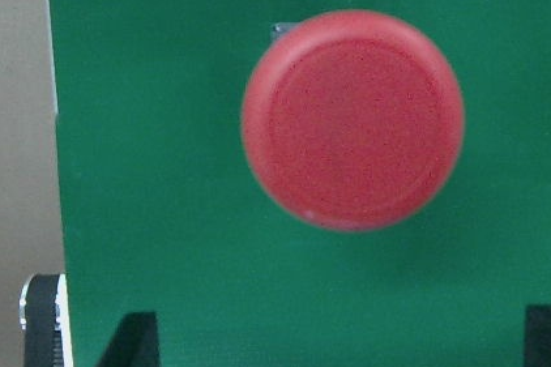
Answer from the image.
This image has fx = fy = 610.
1. Which way should you move, and how far in each direction, so you point directly at the red button?
2 millimetres right and 59 millimetres up, then it's aligned.
